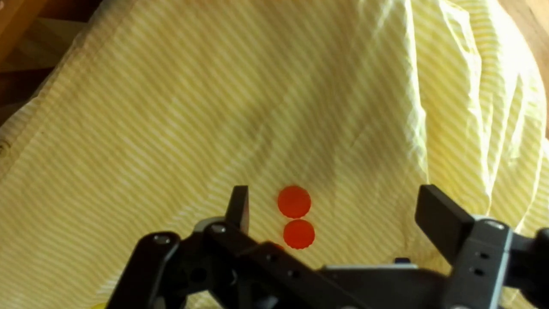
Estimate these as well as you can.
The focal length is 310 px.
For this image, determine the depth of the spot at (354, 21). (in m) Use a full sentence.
The z-distance from the camera to the spot at (354, 21) is 0.230 metres.
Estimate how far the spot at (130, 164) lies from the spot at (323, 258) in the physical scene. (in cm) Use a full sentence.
Measured in 3D, the distance from the spot at (323, 258) to the spot at (130, 164) is 21.4 centimetres.
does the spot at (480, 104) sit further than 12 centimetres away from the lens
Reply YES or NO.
YES
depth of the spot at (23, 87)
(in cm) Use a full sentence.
Relative to the camera, the spot at (23, 87) sits at a depth of 27.3 centimetres.
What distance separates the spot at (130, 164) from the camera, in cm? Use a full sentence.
Relative to the camera, the spot at (130, 164) sits at a depth of 28.2 centimetres.
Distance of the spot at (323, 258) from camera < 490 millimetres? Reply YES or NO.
YES
